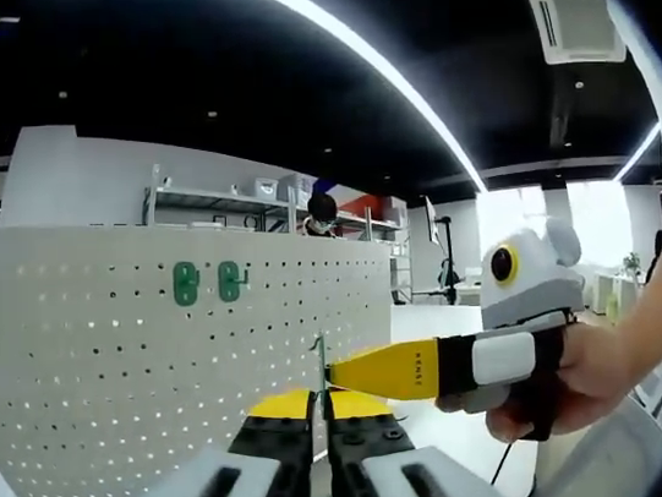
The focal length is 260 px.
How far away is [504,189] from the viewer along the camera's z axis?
15.436ft

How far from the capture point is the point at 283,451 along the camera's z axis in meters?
0.059

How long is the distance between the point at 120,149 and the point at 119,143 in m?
0.080

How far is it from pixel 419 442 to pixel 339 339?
26.0cm

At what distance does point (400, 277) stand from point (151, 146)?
4.338 metres

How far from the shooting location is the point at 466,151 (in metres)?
3.500

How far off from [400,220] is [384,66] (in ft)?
10.926

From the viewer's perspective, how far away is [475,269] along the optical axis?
11.415ft

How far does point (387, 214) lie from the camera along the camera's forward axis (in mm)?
4804

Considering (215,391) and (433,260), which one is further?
(433,260)

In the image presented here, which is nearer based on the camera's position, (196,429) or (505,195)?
(196,429)

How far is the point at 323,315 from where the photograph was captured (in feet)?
1.213

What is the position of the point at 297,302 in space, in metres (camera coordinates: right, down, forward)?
(-0.044, 0.072, 0.337)

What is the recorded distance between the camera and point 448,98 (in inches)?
97.10

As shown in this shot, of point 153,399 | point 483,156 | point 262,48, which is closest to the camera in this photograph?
point 153,399

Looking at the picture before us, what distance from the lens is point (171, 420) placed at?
18.8cm

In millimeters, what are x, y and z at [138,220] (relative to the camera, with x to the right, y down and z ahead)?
(-1903, -316, 2058)

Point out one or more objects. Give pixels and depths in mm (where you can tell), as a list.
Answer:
- long ceiling light strip [353, 42]
- metal shelving rack [226, 202]: 2465 mm
- person [319, 212]
